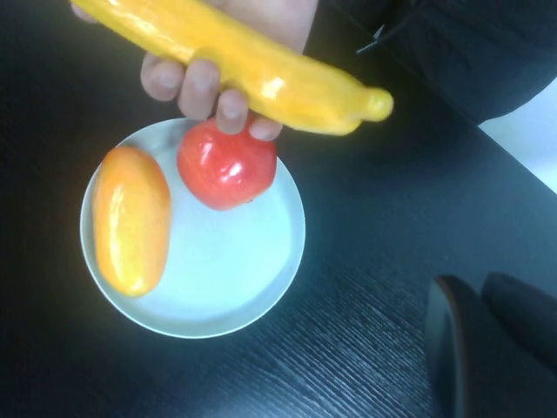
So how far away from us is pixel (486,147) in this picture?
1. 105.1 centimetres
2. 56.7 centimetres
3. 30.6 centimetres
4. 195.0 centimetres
2. 56.7 centimetres
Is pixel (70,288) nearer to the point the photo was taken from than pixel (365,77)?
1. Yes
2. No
1. Yes
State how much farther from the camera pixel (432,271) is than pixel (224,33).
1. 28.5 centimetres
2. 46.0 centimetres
1. 28.5 centimetres
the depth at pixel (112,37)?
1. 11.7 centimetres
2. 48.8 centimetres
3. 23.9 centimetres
2. 48.8 centimetres
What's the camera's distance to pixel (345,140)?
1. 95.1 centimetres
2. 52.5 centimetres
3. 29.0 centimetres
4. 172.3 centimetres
2. 52.5 centimetres
